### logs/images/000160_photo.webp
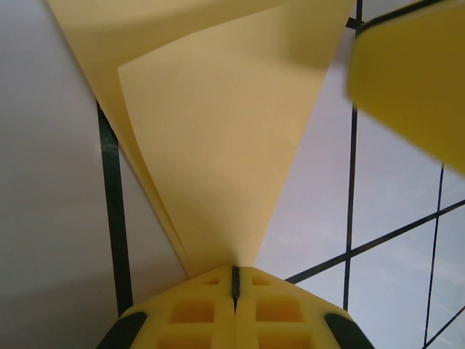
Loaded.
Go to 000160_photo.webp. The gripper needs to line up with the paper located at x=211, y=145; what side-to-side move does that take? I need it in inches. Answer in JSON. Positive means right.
{"right_in": -0.3}
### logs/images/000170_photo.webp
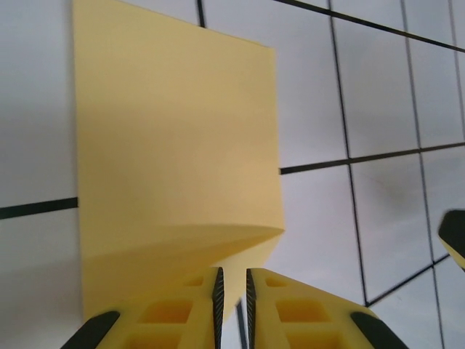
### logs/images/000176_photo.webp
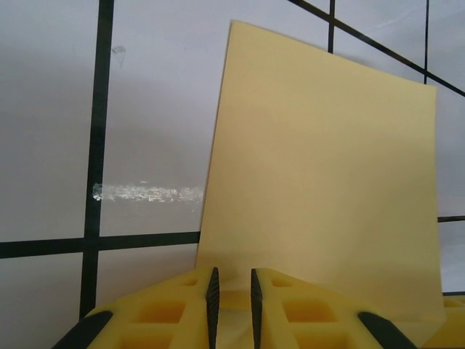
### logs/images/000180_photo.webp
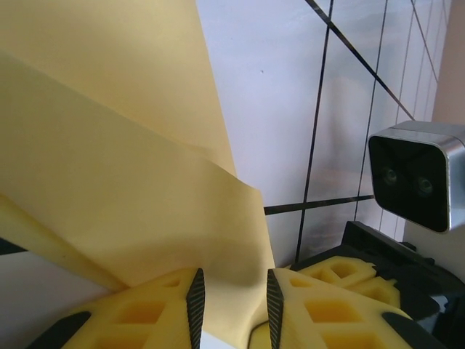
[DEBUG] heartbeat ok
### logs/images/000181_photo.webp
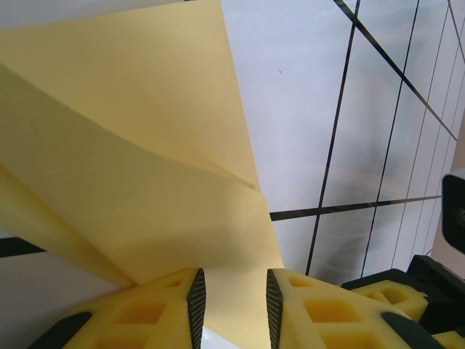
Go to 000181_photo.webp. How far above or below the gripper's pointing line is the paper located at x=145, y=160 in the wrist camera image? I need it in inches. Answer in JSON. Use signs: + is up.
{"up_in": 1.7}
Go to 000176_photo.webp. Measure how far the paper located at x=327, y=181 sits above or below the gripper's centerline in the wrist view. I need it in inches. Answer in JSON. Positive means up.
{"up_in": 0.4}
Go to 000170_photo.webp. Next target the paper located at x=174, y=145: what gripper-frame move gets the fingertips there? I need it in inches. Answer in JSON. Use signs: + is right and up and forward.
{"right_in": -1.1, "up_in": 1.1, "forward_in": 2.0}
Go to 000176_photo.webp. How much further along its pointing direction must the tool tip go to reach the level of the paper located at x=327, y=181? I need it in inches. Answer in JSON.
{"result_in": 1.9}
